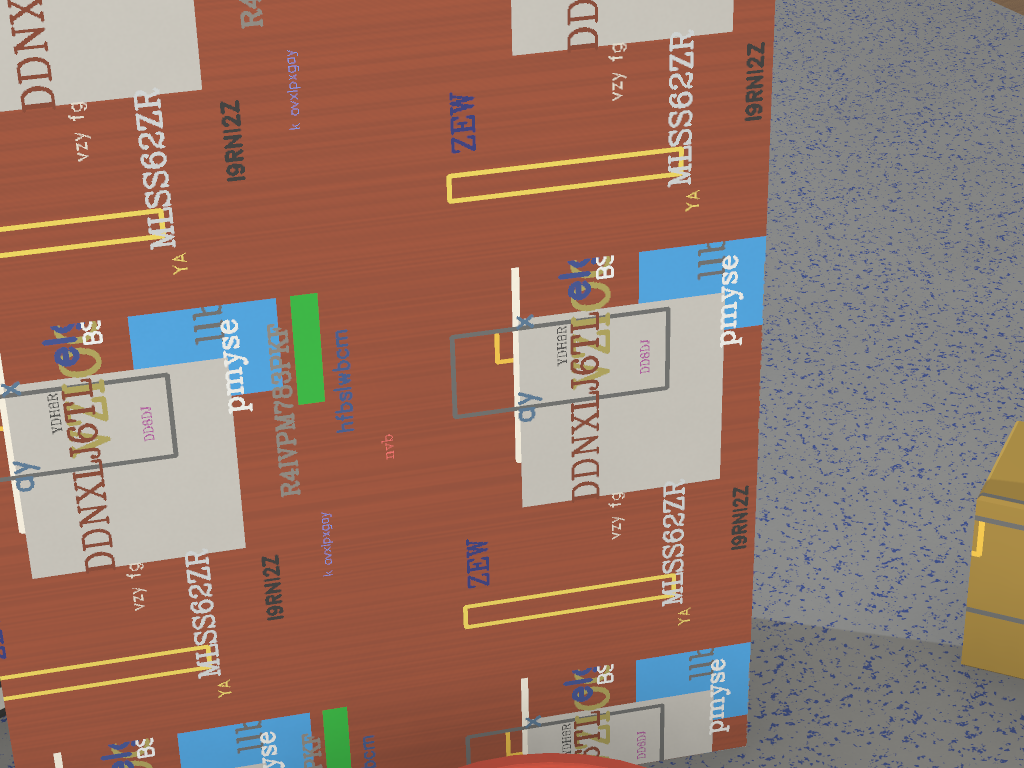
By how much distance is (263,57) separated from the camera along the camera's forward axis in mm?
416

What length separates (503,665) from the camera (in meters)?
0.496

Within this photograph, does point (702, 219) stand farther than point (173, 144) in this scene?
Yes

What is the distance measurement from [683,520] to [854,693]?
0.080 m

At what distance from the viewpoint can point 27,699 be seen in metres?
0.473

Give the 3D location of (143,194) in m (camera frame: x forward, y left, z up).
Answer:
(0.424, 0.067, 0.034)

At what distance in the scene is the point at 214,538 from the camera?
464 millimetres

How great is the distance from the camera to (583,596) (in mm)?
492

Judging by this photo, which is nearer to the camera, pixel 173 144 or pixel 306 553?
pixel 173 144

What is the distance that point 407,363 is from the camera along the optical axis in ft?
1.489

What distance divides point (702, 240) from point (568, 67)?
1.87 inches

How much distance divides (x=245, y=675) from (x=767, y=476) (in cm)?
18.8

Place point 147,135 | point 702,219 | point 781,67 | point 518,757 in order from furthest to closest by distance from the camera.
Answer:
point 781,67
point 518,757
point 702,219
point 147,135

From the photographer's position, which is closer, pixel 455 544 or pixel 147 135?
pixel 147 135

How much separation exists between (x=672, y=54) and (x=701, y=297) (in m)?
0.053

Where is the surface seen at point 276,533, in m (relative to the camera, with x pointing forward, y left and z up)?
(0.466, 0.047, -0.030)

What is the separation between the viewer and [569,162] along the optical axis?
44.0 cm

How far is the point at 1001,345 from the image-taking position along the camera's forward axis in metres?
0.677

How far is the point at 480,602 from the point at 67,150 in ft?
0.437

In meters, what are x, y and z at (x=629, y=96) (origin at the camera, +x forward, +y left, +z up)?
(0.436, -0.022, 0.054)

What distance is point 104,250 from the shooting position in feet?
1.403

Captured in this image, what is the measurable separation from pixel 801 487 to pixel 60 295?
0.813 ft

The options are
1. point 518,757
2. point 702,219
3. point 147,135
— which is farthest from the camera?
point 518,757
